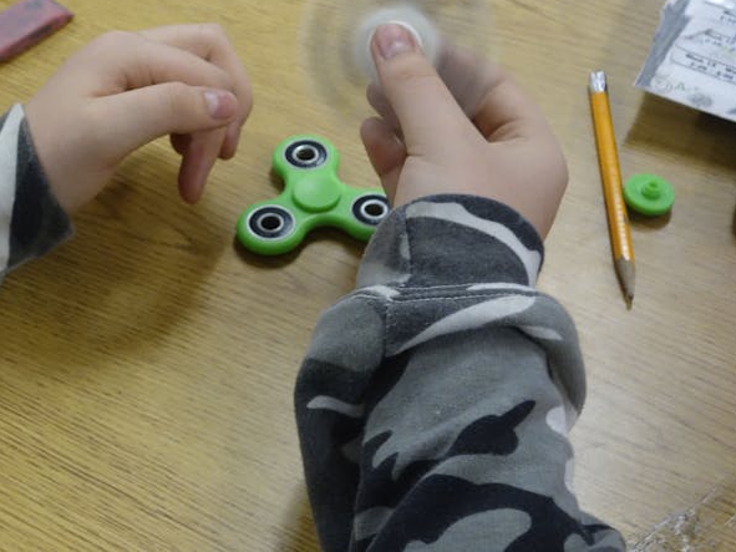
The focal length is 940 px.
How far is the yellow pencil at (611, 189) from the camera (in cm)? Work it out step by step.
Edges: (595, 72), (630, 305)
True span parallel to the image plane: about 14.6 cm
Span in the image = sqrt((630 - 595)^2 + (305 - 72)^2) = 236 px
Distance from the camera = focal length * true span / span in the image = 940 * 14.6 / 236 = 58.2 cm
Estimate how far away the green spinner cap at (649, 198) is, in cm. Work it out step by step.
Edges: (623, 194), (674, 194)
True span parallel to the image plane: about 3.1 cm
Span in the image = 674 - 623 = 51 px
Distance from the camera = focal length * true span / span in the image = 940 * 3.1 / 51 = 57.1 cm
